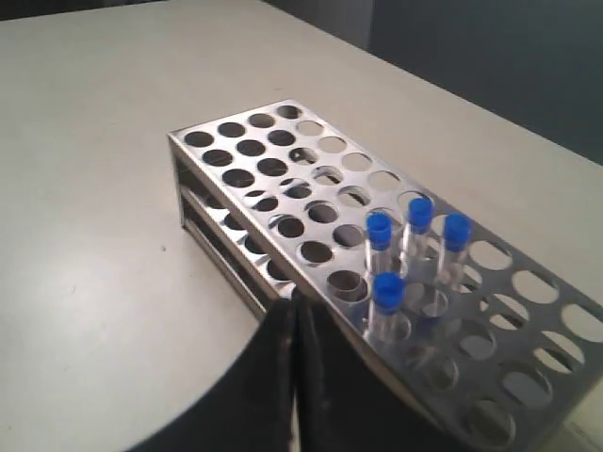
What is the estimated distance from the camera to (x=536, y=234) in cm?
40.2

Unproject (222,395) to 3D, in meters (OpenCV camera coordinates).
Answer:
(-0.012, 0.030, 0.073)

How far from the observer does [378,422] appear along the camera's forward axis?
66 millimetres

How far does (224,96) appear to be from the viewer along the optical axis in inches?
22.24

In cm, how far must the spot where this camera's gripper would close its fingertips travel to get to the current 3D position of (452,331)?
11.6

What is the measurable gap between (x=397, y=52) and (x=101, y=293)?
935mm

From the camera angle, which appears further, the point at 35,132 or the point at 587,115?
the point at 587,115

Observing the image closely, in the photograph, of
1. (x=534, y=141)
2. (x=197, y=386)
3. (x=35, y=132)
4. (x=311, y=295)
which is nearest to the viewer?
(x=311, y=295)

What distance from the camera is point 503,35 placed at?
0.837 meters

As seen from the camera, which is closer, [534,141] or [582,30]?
[534,141]

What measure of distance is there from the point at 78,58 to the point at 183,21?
209mm

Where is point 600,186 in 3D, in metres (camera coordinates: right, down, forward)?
(0.299, -0.020, 0.468)

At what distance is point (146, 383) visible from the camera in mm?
268

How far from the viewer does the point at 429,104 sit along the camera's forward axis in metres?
0.586

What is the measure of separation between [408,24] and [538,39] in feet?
1.006

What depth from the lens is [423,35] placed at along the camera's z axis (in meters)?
0.993

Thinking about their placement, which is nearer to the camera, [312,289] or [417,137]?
[312,289]

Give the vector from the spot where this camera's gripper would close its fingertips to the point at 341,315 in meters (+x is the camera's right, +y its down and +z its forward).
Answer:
(0.019, 0.018, 0.092)

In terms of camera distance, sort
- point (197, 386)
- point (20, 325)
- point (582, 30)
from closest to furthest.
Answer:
point (197, 386)
point (20, 325)
point (582, 30)

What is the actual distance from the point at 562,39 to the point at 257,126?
643 millimetres

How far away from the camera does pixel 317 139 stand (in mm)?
334

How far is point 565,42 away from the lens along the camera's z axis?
75.1 cm

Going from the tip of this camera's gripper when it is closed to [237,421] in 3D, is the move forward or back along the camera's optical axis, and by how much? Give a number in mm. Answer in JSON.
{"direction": "back", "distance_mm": 55}

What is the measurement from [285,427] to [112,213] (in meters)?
0.353

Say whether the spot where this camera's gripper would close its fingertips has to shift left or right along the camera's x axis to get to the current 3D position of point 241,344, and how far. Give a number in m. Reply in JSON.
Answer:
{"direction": "left", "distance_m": 0.036}

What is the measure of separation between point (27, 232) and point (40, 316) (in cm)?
8.9

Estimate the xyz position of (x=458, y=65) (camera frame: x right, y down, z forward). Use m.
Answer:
(0.318, -0.286, 0.942)
